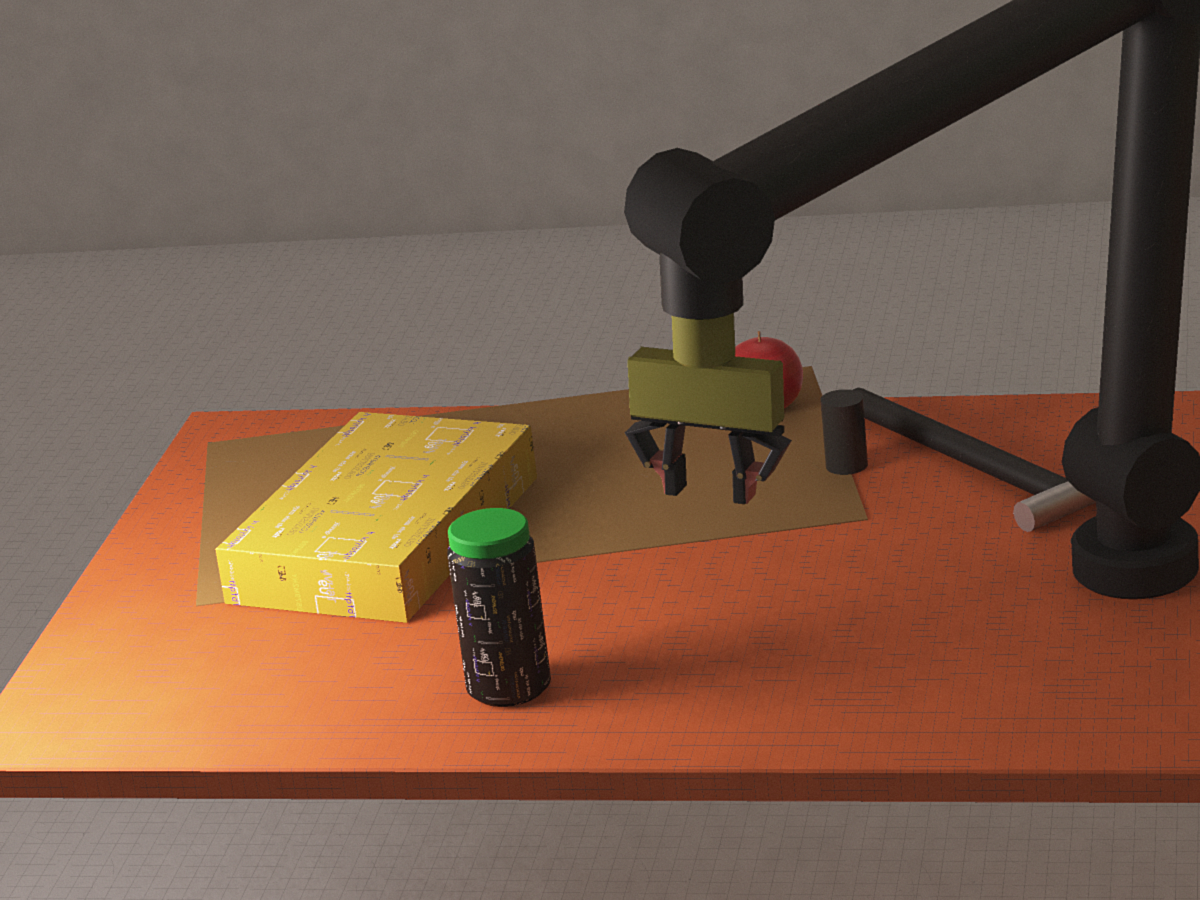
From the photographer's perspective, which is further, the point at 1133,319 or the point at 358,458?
the point at 358,458

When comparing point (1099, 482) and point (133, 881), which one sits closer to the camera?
point (1099, 482)

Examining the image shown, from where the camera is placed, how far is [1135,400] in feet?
8.344

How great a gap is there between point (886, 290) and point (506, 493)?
2173 mm

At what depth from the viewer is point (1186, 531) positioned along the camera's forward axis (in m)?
2.618

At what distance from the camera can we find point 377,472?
283.5 cm

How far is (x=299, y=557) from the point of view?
8.851 ft

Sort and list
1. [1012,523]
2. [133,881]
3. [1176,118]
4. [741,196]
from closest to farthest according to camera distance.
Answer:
[741,196]
[1176,118]
[1012,523]
[133,881]

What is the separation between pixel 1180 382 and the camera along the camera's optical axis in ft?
14.847

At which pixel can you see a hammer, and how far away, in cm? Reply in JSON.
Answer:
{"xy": [985, 459], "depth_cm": 281.5}

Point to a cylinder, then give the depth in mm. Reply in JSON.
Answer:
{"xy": [844, 432], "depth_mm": 2840}

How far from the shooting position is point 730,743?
8.047ft

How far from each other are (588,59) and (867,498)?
249.4cm

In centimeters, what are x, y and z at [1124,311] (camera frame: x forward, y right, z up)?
(252.1, 41.6, 11.0)

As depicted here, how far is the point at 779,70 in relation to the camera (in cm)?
516.4

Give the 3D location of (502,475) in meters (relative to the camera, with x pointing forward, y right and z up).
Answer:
(2.844, -0.087, -0.023)

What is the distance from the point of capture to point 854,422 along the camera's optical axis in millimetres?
2838

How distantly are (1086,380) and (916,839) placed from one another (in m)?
1.228

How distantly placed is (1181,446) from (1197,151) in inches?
105.00
